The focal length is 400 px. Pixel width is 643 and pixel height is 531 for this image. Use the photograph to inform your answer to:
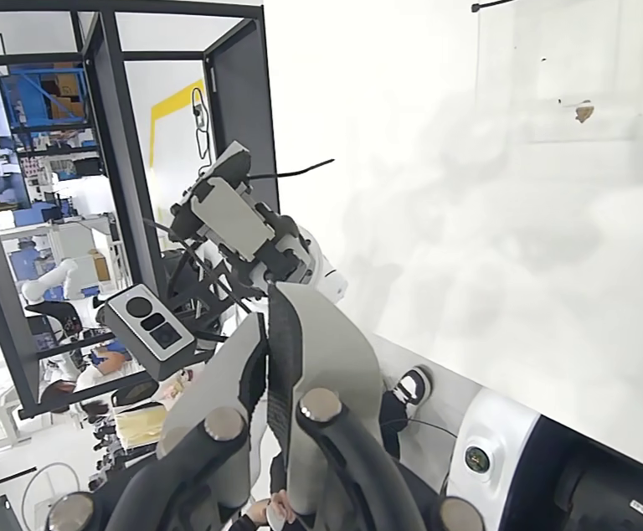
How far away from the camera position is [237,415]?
81 millimetres

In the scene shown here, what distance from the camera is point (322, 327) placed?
4.02 inches

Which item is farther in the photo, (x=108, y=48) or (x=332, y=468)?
(x=108, y=48)

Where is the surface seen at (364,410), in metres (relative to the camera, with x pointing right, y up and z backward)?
(0.009, -0.033, -0.090)

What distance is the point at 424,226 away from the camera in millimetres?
426

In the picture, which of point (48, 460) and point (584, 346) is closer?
point (584, 346)

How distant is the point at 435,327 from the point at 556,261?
0.146 metres

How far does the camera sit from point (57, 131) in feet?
11.370

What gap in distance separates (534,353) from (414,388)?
0.880m

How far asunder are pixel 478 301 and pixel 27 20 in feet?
14.950

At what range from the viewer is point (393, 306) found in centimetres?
48.6

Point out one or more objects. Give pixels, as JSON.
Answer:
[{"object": "tie", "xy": [292, 173]}, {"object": "clear plastic plate", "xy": [626, 58]}]

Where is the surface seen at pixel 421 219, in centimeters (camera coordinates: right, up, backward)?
(9.9, 4.4, -42.7)

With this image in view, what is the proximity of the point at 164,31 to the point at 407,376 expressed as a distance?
2.345m

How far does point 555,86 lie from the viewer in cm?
30.4

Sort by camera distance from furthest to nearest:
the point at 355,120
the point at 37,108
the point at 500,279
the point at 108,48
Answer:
the point at 37,108 → the point at 108,48 → the point at 355,120 → the point at 500,279

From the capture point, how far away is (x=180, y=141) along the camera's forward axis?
2.475 m

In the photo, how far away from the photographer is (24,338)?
0.792 meters
